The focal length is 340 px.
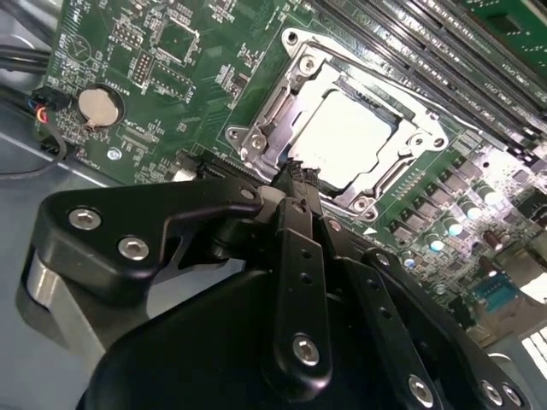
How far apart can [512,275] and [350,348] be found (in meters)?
0.18

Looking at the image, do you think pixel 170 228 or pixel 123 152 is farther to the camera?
pixel 123 152

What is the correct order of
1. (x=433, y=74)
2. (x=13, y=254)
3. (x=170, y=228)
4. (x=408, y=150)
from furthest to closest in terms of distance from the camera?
(x=408, y=150), (x=433, y=74), (x=13, y=254), (x=170, y=228)

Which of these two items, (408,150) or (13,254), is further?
(408,150)

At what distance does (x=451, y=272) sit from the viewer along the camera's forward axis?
22.7cm

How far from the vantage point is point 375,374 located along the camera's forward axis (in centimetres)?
6.9

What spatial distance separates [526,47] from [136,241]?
16.9cm

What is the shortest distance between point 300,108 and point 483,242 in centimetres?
14.8

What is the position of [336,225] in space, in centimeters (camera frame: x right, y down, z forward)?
(2.4, 0.8, 12.7)

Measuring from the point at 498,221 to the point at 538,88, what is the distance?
80mm

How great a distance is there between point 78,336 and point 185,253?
0.04 metres

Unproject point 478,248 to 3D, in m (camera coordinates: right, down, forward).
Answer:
(0.132, 0.029, 0.216)

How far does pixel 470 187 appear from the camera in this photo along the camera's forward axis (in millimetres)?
193

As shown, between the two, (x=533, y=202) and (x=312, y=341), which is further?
(x=533, y=202)

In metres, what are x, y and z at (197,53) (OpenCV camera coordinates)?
(-0.036, -0.072, 0.161)

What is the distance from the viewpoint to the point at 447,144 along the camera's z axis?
17.9 centimetres

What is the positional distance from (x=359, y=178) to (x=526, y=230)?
116 mm

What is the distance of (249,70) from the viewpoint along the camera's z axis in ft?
0.54

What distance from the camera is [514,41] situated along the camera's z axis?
0.469 feet

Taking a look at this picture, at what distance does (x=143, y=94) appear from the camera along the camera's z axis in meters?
0.17

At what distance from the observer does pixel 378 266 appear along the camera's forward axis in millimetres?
113

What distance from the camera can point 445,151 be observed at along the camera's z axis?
0.18 meters

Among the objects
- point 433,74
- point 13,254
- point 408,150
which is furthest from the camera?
point 408,150
